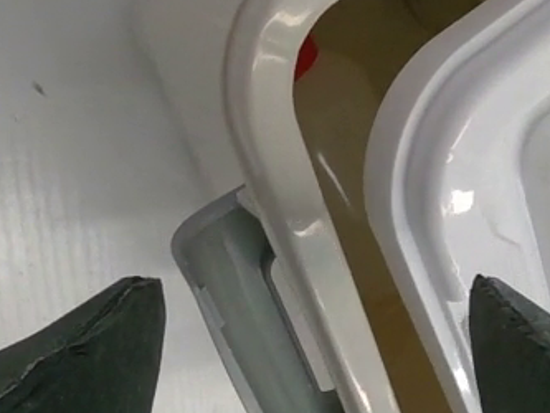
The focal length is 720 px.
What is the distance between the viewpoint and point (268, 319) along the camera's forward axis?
192 mm

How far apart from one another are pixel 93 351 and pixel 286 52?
0.241 ft

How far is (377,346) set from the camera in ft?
0.635

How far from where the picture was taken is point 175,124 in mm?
303

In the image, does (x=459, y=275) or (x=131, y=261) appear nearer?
(x=459, y=275)

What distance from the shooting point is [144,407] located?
5.23 inches

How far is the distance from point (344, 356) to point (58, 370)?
10.3cm

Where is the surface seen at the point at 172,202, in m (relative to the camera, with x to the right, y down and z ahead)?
(-0.045, -0.001, 0.315)

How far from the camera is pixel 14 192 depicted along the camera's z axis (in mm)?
279

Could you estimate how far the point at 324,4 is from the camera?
0.145m

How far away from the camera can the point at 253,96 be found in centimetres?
14.6

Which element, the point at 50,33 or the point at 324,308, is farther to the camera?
the point at 50,33

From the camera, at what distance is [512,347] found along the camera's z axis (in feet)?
0.359

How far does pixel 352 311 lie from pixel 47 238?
16.0cm

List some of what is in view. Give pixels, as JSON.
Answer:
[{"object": "grey latch", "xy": [248, 313]}]

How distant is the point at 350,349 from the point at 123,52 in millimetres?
160

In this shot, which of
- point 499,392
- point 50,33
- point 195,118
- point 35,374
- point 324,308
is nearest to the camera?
point 35,374

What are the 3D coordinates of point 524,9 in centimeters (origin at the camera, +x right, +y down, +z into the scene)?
(5.7, -4.5, 15.7)
